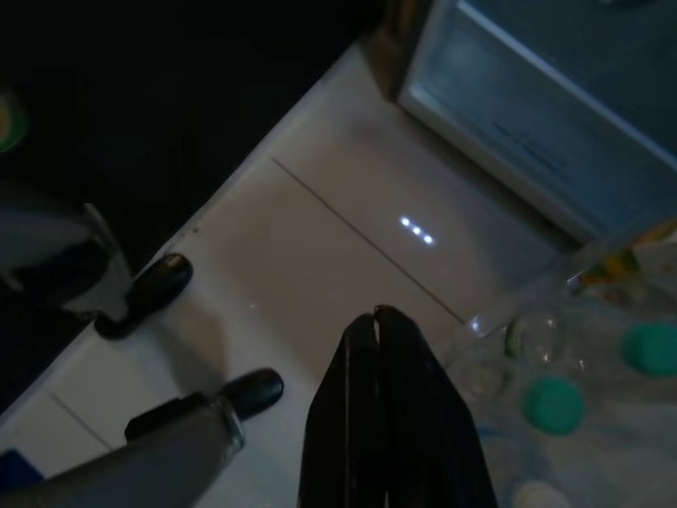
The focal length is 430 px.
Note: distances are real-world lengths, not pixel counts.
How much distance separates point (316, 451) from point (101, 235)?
1.534 ft

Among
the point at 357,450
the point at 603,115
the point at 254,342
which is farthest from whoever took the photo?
the point at 254,342

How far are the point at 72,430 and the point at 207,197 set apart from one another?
0.452m

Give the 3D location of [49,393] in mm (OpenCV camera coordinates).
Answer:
(-487, 245, 715)

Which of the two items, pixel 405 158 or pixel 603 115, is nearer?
pixel 603 115

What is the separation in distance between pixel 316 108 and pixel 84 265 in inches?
21.09

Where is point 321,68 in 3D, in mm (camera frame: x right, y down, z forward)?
(-33, -334, 797)

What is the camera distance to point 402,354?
8.4 centimetres

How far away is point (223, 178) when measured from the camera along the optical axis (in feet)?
2.563

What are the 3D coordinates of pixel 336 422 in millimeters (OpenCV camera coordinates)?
(0, 30, 72)

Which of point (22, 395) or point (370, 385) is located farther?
point (22, 395)

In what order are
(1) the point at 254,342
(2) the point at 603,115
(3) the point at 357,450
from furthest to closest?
1. (1) the point at 254,342
2. (2) the point at 603,115
3. (3) the point at 357,450

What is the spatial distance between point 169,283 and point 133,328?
0.325 feet

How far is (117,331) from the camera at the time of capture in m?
0.714

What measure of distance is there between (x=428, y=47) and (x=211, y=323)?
562 millimetres

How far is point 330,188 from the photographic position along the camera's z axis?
2.633ft

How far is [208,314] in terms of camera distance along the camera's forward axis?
75.1 cm

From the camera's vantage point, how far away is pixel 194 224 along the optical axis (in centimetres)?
77.6

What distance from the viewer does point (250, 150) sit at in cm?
79.6

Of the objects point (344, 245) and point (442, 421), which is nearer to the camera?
point (442, 421)

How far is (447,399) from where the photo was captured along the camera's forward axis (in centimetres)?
7.6

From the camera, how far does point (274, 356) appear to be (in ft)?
2.423

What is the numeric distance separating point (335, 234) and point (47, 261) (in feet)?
1.534
